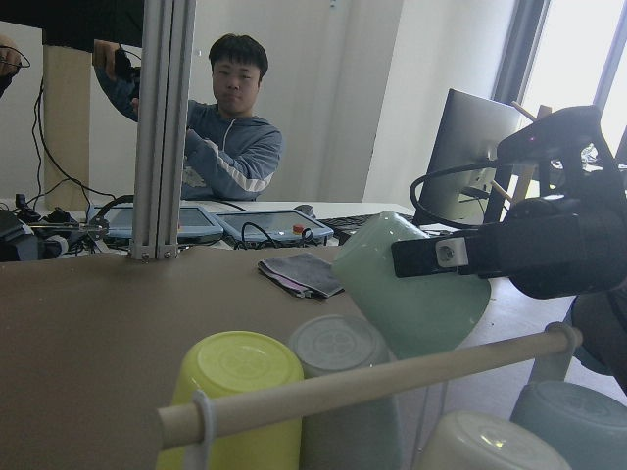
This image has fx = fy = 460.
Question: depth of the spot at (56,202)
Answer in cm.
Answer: Close to 113.2 centimeters.

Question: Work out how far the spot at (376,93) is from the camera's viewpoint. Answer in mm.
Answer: Approximately 2440 millimeters.

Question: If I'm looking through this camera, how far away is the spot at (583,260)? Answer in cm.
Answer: The spot at (583,260) sits about 26.2 centimeters away.

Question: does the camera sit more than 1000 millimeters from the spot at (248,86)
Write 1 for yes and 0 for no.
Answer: 1

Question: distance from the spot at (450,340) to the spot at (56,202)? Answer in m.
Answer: Roughly 1.130 meters.

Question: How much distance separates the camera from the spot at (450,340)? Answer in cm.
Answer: The depth is 27.7 centimeters.

